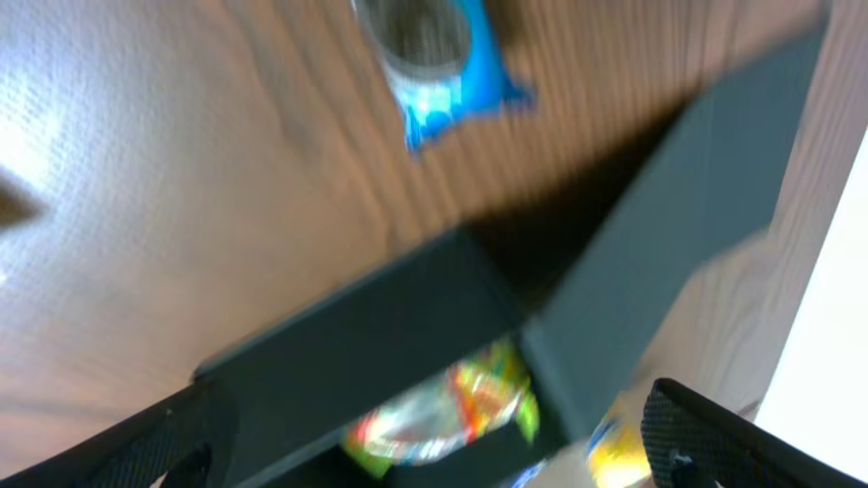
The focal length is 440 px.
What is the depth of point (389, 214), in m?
0.231
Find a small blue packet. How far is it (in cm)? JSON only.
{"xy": [450, 82], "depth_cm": 15.2}
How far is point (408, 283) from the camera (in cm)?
24.3
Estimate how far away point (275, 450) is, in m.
0.210
